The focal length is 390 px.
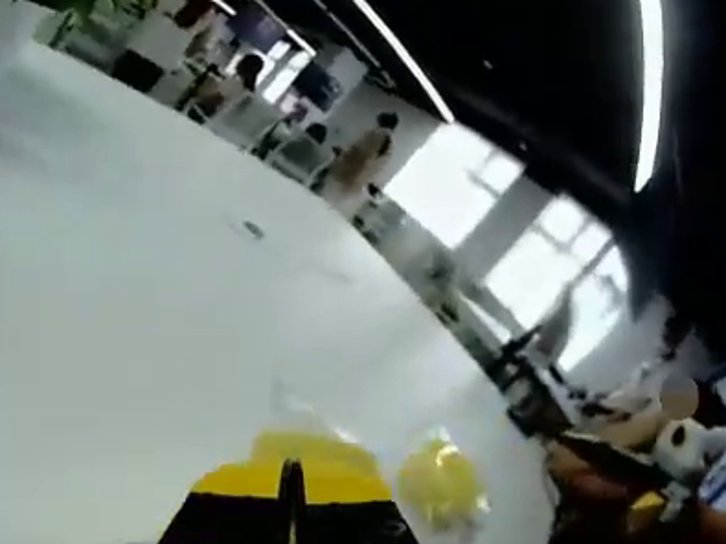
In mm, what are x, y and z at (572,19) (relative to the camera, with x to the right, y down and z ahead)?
(1652, -1821, 2125)

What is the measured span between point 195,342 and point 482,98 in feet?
17.135

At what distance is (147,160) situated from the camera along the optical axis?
1.542 feet

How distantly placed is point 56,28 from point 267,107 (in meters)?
1.716

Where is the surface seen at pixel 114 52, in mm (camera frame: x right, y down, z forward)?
(-1744, -1661, 2099)

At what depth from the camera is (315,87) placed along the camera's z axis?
138.50 inches

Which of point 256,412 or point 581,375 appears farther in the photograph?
point 581,375

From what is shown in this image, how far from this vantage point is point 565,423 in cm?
86.5

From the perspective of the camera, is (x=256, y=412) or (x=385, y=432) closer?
(x=256, y=412)

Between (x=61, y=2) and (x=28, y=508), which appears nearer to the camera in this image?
(x=28, y=508)

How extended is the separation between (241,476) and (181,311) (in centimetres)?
22.4

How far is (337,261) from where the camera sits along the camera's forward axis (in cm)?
79.1

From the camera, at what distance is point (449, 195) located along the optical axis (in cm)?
541.5

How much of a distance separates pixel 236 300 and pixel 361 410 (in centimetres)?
16.4

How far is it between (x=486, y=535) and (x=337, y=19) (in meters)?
6.040

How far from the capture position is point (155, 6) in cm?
179.2

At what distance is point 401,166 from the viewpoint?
19.110ft

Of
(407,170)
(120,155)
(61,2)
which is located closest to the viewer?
(61,2)

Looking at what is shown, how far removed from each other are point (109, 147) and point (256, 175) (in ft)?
1.670

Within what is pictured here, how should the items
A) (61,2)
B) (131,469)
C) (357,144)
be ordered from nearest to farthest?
(131,469) < (61,2) < (357,144)

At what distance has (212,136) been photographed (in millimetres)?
929

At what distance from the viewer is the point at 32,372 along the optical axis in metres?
0.137

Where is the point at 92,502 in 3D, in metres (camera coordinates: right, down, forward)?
(-0.111, 0.101, 0.115)
